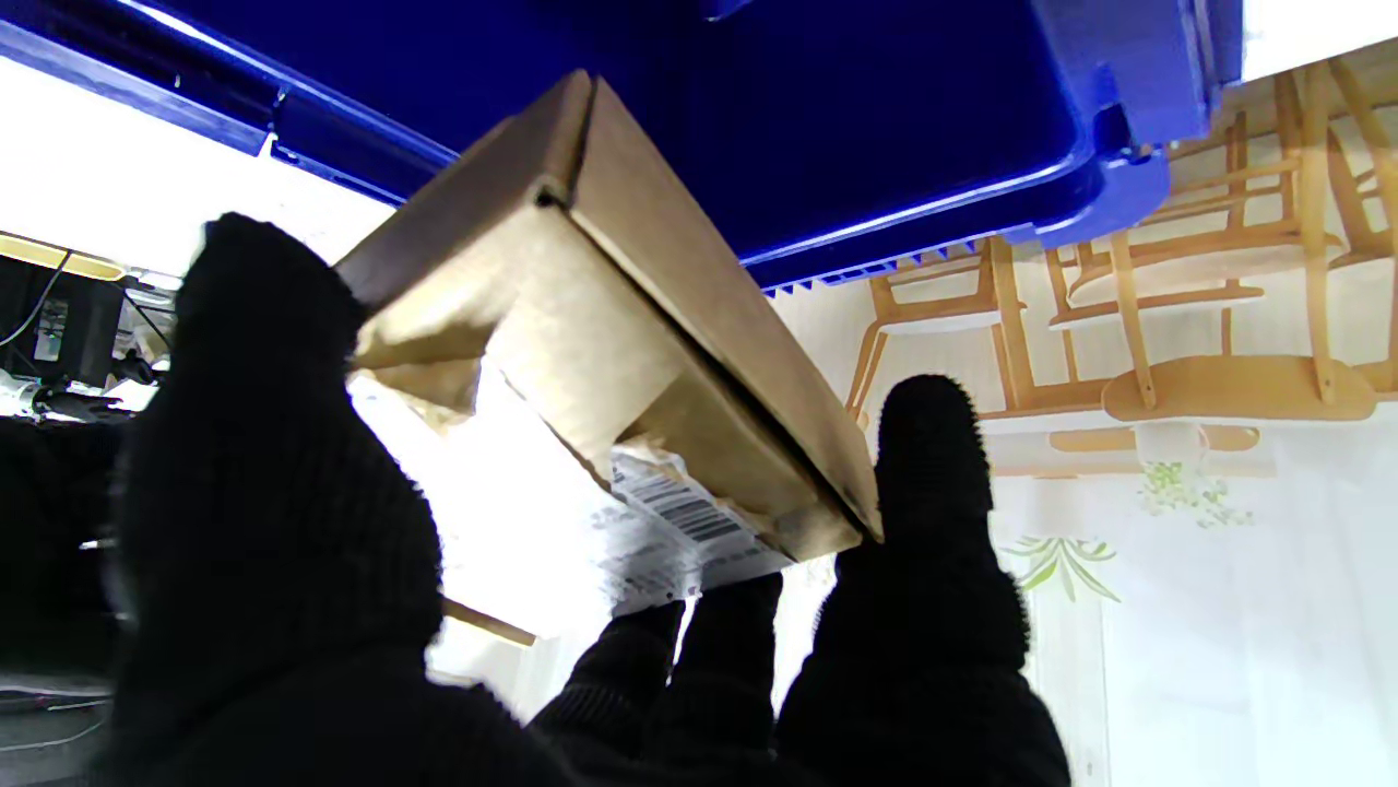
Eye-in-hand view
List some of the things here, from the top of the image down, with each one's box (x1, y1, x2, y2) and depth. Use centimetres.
blue plastic bin: [0, 0, 1241, 291], 23.9 cm
wooden chair: [1054, 72, 1343, 327], 52.0 cm
wooden chair: [846, 239, 1002, 427], 62.2 cm
wooden chair: [1046, 244, 1265, 331], 50.7 cm
wooden chair: [1048, 424, 1260, 454], 48.0 cm

